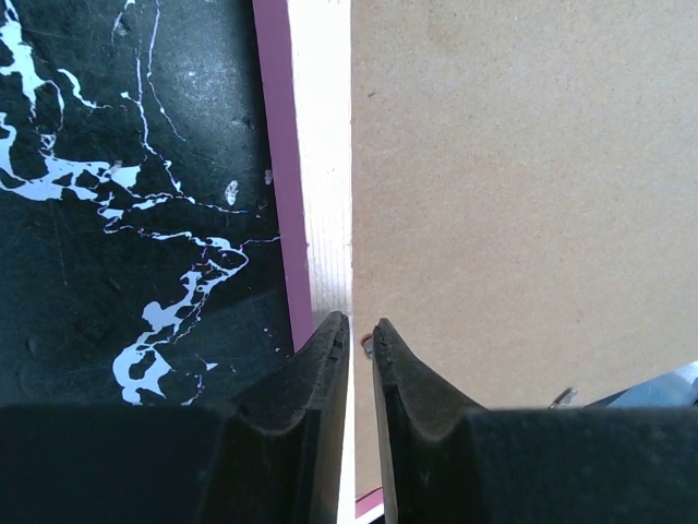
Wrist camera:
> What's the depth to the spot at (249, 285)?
15.5cm
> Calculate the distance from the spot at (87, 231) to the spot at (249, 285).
5.1cm
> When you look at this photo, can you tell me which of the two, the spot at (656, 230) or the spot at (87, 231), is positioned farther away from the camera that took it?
the spot at (656, 230)
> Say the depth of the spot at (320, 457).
7.4cm
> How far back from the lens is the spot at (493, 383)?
24.5cm
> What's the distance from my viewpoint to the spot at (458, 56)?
13.2cm
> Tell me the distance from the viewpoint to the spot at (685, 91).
18.4cm
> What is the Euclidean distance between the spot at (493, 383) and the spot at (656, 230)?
11.5cm
